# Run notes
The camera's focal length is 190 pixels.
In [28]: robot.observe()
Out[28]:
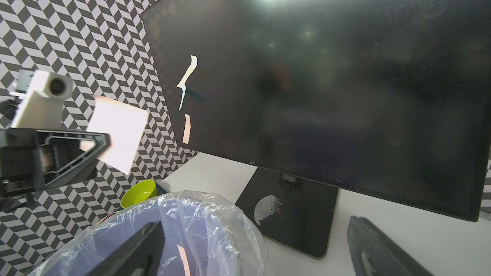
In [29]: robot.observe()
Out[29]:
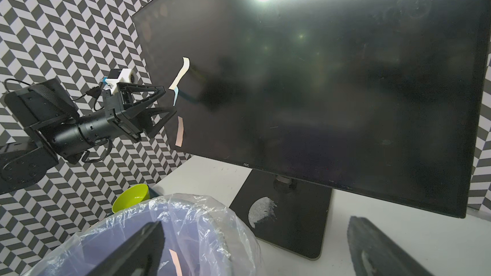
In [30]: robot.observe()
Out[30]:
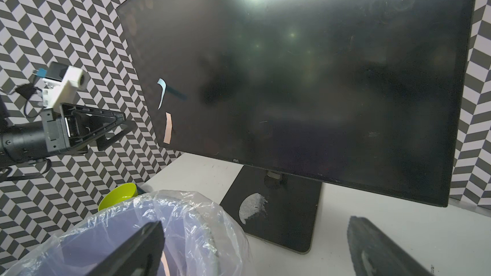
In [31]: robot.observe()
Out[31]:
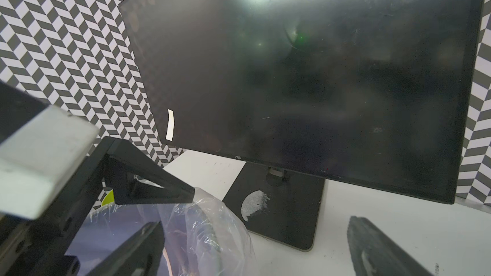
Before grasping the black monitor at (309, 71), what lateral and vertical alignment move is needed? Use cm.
right 9.0 cm and up 2.2 cm
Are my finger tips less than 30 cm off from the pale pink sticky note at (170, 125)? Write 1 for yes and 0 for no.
0
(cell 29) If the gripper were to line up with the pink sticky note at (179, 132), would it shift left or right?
left
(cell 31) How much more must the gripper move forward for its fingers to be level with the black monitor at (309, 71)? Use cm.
18.5 cm
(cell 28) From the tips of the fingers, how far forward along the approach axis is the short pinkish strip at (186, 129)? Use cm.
37.9 cm
